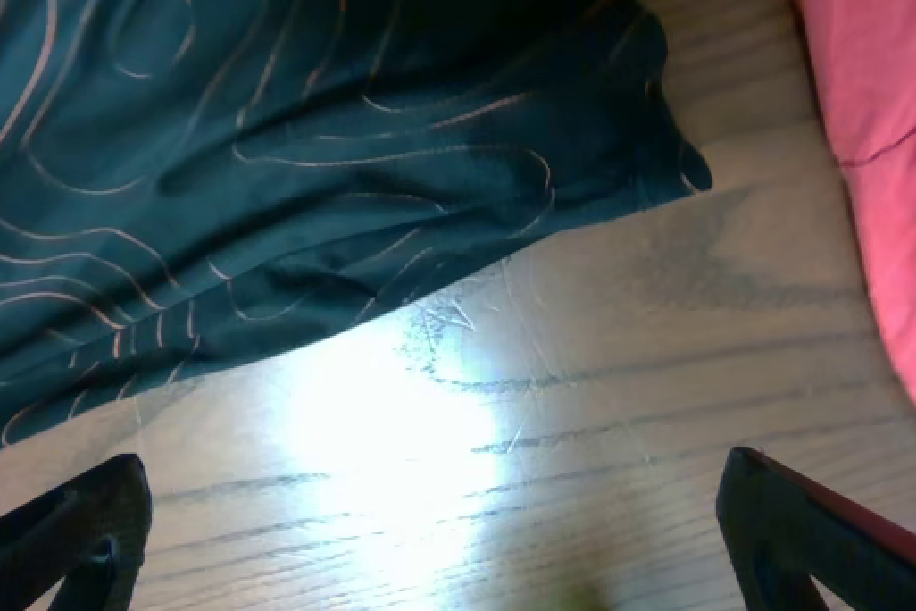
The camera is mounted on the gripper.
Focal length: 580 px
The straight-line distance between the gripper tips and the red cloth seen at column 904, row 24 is 17.9 centimetres.
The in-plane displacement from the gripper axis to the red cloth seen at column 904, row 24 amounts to 12.9 centimetres right and 7.1 centimetres up.
